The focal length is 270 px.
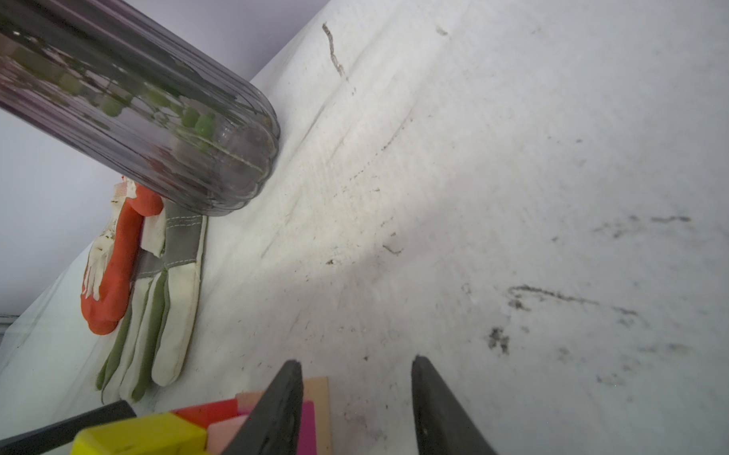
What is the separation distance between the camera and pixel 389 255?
132 millimetres

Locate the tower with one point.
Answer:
(215, 413)

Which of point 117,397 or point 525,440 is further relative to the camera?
point 117,397

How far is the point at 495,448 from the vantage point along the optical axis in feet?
0.305

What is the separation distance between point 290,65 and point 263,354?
0.714ft

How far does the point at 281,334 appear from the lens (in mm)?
152

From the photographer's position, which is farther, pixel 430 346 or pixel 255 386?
pixel 255 386

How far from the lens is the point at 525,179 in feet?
0.364

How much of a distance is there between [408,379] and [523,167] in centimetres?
9.4

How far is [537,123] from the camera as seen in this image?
115 mm

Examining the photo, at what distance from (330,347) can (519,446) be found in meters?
0.080

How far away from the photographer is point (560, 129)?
110 millimetres

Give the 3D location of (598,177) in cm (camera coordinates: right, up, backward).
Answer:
(8.3, 1.7, -9.9)

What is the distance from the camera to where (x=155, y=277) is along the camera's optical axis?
8.78 inches

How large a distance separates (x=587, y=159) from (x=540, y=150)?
0.050ft

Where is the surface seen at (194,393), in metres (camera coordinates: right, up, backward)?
(-0.111, -0.101, -0.175)

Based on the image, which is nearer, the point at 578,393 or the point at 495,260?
the point at 578,393

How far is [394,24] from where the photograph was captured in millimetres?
177

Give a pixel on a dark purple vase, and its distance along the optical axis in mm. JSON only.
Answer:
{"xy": [140, 110], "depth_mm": 136}
